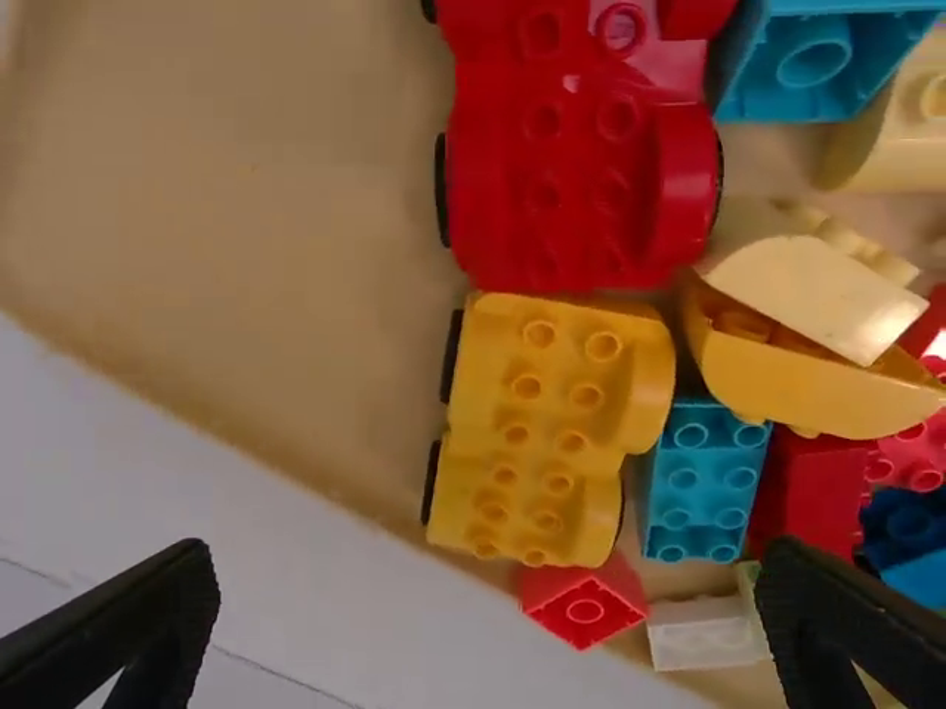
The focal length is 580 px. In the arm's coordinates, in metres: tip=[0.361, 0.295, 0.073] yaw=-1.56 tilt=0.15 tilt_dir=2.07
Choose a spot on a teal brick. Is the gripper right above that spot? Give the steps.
Teal brick: at (707, 486)
Going straight down, the gripper lands at: (520, 367)
Gap right in the picture ~ 0.057 m
Gap up in the picture ~ -0.044 m
Picture right, in the arm's axes = (cos(yaw), sin(yaw)) = (cos(-1.56), sin(-1.56)) = (0.011, -1.000)
Picture up, in the arm's axes = (-sin(yaw), cos(yaw)) = (1.000, 0.011)
Move = gap right * picture right + gap up * picture up = 0.057 * (0.011, -1.000) + (-0.044) * (1.000, 0.011) = (-0.043, -0.057) m
Target = tip + move = (0.361, 0.295) + (-0.043, -0.057) = (0.318, 0.238) m
Distance to move = sqrt((-0.043)**2 + (-0.057)**2) = 0.071 m
Lined up (within 0.02 m)? 0.071 >= 0.02, so no
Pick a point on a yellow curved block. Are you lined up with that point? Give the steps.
Yellow curved block: at (813, 377)
Going straight down, the gripper lands at: (520, 367)
Gap right in the picture ~ 0.073 m
Gap up in the picture ~ 0.001 m
Picture right, in the arm's axes = (cos(yaw), sin(yaw)) = (cos(-1.56), sin(-1.56)) = (0.011, -1.000)
Picture up, in the arm's axes = (-sin(yaw), cos(yaw)) = (1.000, 0.011)
Move = gap right * picture right + gap up * picture up = 0.073 * (0.011, -1.000) + 0.001 * (1.000, 0.011) = (0.002, -0.073) m
Target = tip + move = (0.361, 0.295) + (0.002, -0.073) = (0.363, 0.222) m
Distance to move = sqrt(0.002**2 + (-0.073)**2) = 0.073 m
Lined up (within 0.02 m)? 0.073 >= 0.02, so no
